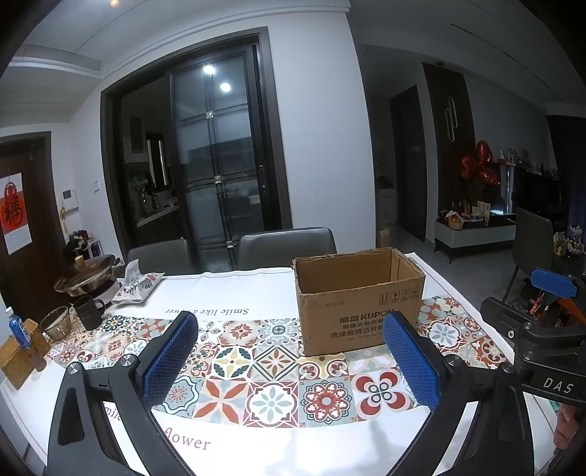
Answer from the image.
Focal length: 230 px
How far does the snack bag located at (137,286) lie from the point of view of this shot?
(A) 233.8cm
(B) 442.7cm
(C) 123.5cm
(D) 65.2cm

D

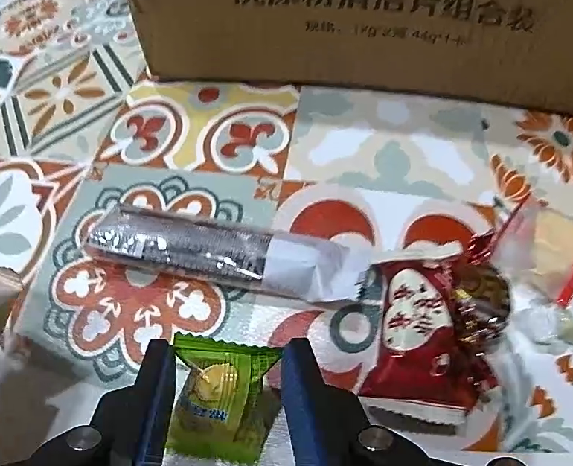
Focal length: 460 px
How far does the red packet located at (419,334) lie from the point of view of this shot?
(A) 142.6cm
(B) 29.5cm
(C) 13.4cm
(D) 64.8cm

C

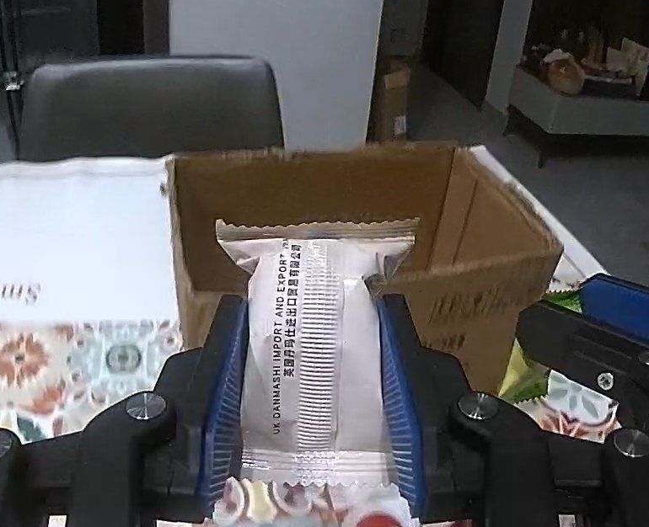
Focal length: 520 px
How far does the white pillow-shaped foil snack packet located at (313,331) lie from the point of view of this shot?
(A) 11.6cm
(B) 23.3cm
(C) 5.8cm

A

